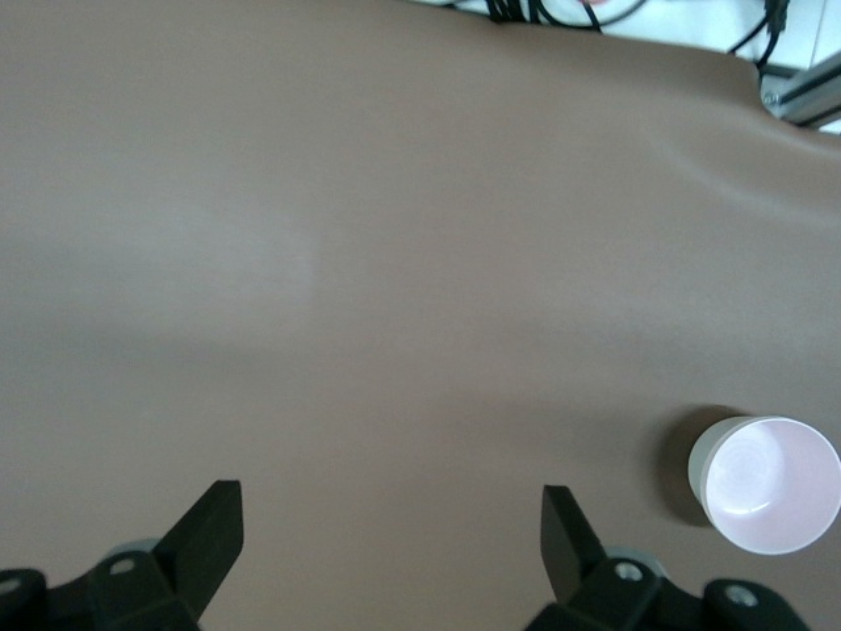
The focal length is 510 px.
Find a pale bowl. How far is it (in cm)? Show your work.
Pixel: (765, 484)
Opposite edges: (764, 417), (764, 555)
Apparent size = 555 - 417 = 138 px
True size ~ 11.8 cm
Depth = focal length * true size / apparent size = 510 * 11.8 / 138 = 43.6 cm
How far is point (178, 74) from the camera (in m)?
0.465
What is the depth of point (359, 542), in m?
0.487
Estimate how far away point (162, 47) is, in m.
0.464
